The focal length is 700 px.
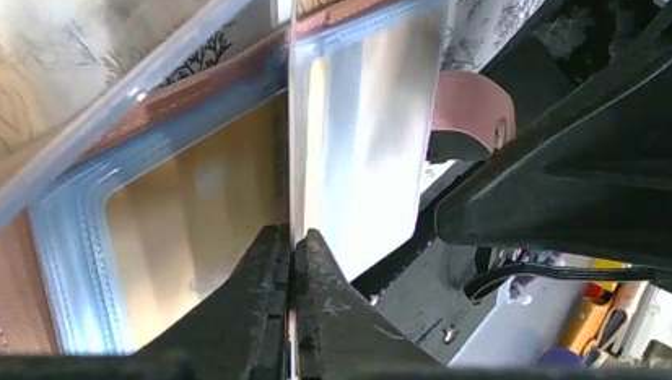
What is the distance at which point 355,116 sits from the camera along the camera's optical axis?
0.646 feet

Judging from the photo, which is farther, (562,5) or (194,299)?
(562,5)

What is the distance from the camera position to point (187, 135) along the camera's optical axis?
5.92 inches

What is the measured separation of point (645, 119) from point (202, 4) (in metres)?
0.12

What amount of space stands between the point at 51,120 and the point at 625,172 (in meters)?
0.14

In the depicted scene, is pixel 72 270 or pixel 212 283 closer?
pixel 72 270

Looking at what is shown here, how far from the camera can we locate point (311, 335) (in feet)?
0.29

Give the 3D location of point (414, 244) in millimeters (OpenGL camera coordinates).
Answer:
(32, -23, -297)

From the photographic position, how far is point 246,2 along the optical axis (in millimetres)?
151

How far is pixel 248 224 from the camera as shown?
0.18 m

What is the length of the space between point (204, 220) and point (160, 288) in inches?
0.75

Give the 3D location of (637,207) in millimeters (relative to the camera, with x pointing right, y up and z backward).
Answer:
(81, -4, -194)

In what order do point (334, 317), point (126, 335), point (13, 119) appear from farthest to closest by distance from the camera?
point (126, 335) → point (13, 119) → point (334, 317)

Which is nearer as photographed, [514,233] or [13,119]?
[13,119]

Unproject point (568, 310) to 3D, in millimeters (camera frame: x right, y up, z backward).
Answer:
(224, -117, -695)

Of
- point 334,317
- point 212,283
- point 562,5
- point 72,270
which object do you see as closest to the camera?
point 334,317

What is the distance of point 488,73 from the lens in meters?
0.24

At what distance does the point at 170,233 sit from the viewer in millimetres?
159

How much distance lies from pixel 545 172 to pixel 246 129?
0.269 feet

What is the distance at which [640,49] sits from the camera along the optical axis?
0.17m

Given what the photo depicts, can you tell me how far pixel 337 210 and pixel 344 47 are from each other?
5.3 centimetres

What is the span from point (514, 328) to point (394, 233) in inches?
12.38

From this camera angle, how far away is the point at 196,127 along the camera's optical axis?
151 millimetres
